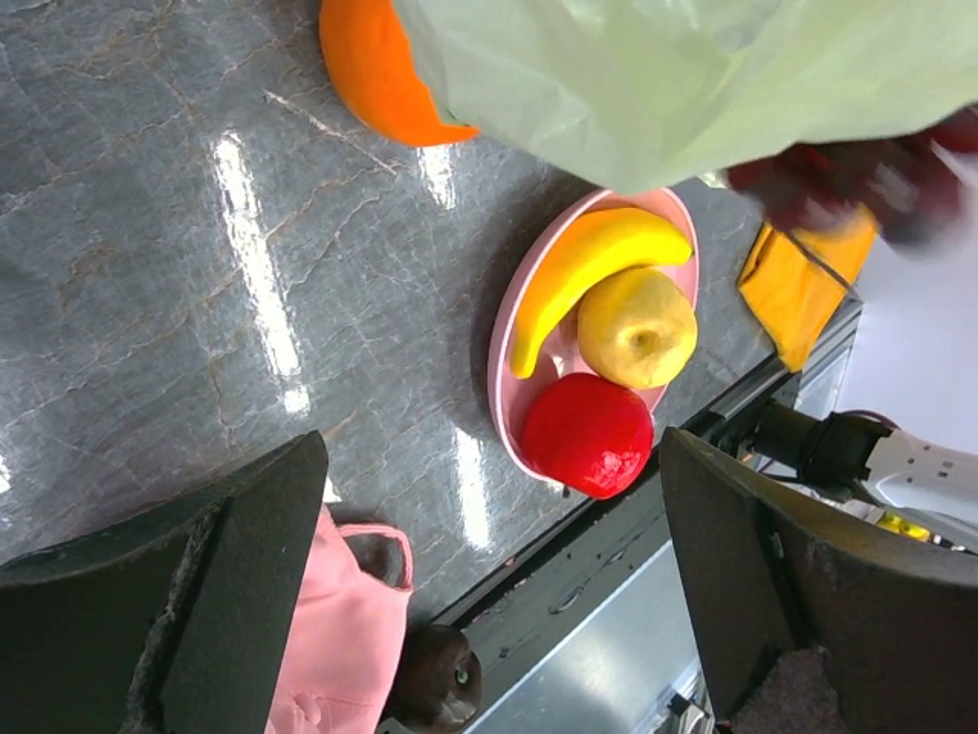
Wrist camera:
In image terms, which way, right or left, should the gripper shift to go from the banana over to the orange at (375, 80)?

left

To slide the orange at (375, 80) until it touches the banana, which way, left or right, must the orange at (375, 80) be pushed as seen in the image?

right

A time-of-flight sensor at the camera times light round trips. Which gives the longer round trip: the round yellow fruit at (636, 320) or the orange at (375, 80)?

the round yellow fruit

Does `assert z(the orange at (375, 80)) <= z(the banana)` pass, with z the distance along the camera's optical axis?

yes

Scanning this image left to right, as in English, would you reach the round yellow fruit at (636, 320) after or before the centre?

after

